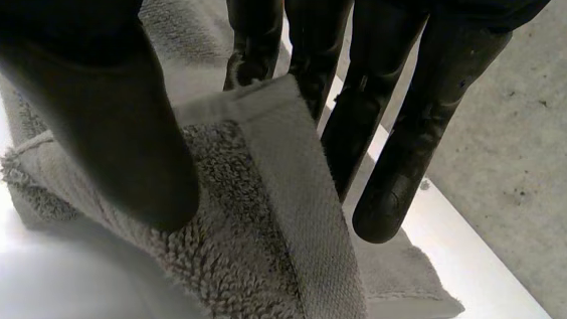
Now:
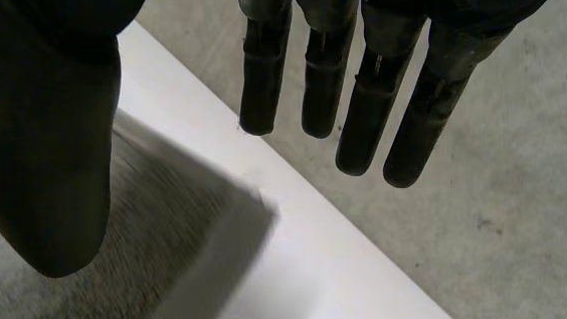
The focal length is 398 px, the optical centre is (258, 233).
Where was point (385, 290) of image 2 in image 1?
out of view
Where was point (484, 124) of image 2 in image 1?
out of view
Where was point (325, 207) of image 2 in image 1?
[497, 264]
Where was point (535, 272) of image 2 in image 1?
out of view
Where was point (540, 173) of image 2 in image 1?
out of view
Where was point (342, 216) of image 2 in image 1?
[511, 274]
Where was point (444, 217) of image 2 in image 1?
out of view
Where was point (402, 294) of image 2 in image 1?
out of view
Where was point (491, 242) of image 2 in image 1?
out of view
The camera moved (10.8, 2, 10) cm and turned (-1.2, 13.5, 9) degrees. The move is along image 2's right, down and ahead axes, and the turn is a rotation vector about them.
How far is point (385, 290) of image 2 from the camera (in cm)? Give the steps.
In image 1: out of view, so can't triangulate
Depth ≈ 43.3 cm
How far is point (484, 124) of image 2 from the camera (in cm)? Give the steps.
In image 1: out of view, so can't triangulate
Depth ≈ 42.8 cm
